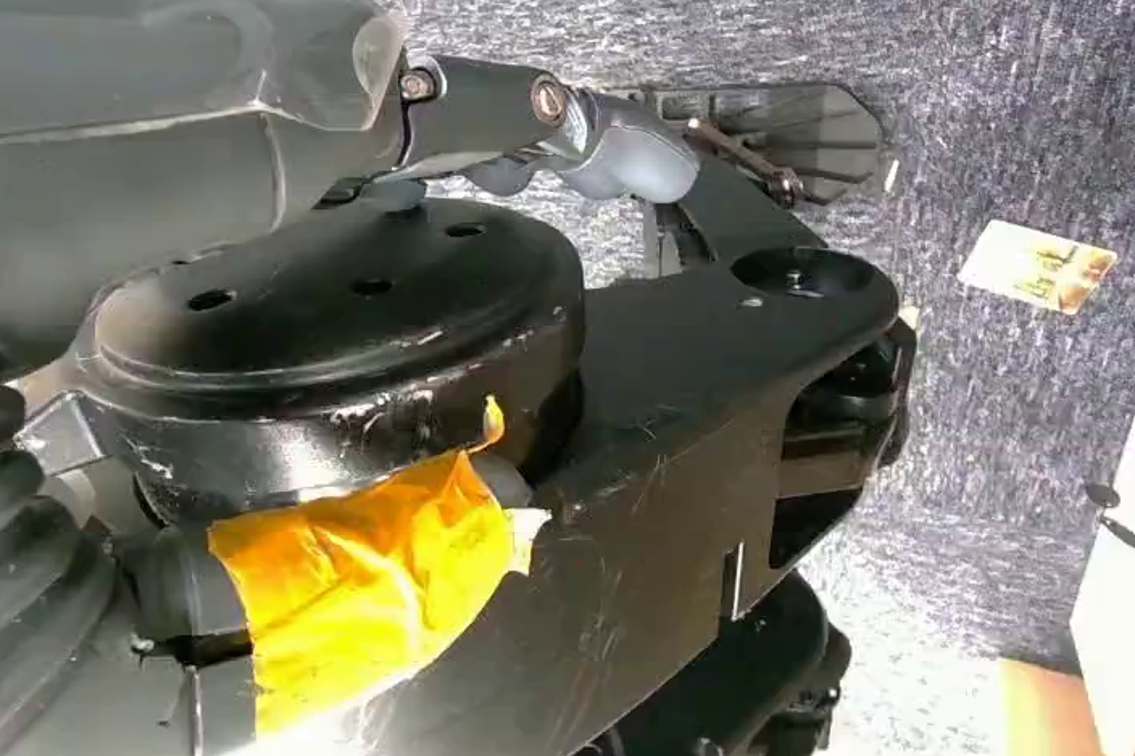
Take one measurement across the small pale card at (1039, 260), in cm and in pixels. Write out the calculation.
Actual span ≈ 5.7 cm
Edge pixels: (1028, 301), (1047, 235)
Apparent span = √((1047 − 1028)² + (301 − 235)²) = 69 px
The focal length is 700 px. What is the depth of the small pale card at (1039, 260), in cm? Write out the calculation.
Depth = focal length × actual span / apparent span = 700 × 5.7 / 69 = 57.8 cm
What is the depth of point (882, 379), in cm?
23.5
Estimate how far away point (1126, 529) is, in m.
0.625
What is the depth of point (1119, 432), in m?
0.620
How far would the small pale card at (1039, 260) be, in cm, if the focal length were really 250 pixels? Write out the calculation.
Depth = focal length × actual span / apparent span = 250 × 5.7 / 69 = 20.7 cm
